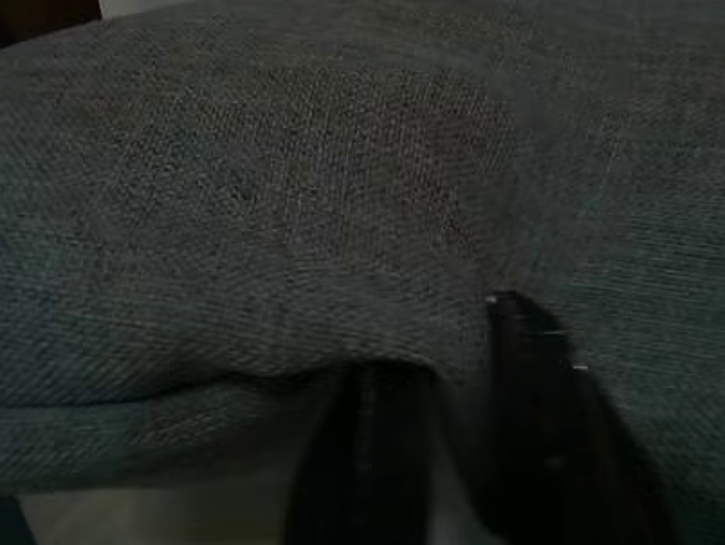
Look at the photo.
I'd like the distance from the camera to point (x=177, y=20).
Approximately 121 mm.

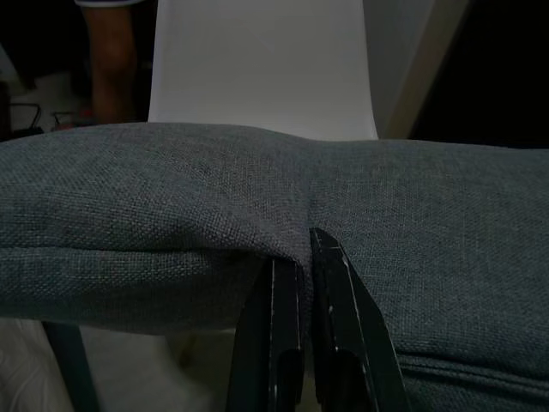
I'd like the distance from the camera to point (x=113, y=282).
Approximately 87 mm.

